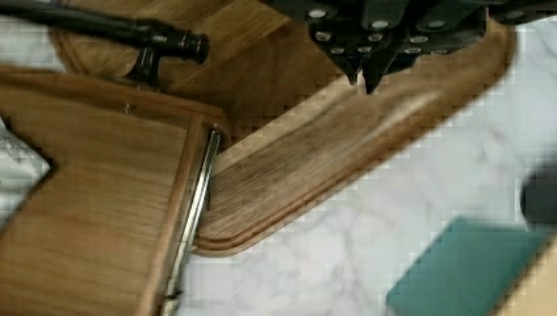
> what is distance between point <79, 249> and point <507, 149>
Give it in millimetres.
around 411 millimetres
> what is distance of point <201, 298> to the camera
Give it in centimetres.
around 38.1 centimetres
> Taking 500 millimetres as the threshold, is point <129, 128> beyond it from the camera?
no
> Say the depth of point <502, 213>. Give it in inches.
around 15.6 inches
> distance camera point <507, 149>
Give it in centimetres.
around 40.2 centimetres
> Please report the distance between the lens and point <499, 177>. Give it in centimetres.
around 39.9 centimetres
